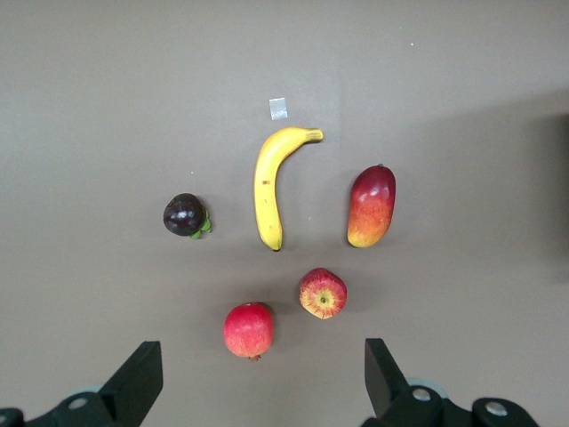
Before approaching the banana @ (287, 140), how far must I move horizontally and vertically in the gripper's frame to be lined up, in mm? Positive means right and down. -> [10, -142]
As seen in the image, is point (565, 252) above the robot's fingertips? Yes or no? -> Yes
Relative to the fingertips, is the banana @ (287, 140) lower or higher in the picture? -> Higher
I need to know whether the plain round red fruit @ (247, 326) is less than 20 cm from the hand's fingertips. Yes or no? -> No
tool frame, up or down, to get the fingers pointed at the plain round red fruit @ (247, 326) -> down
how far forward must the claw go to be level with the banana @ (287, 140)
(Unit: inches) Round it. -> 13
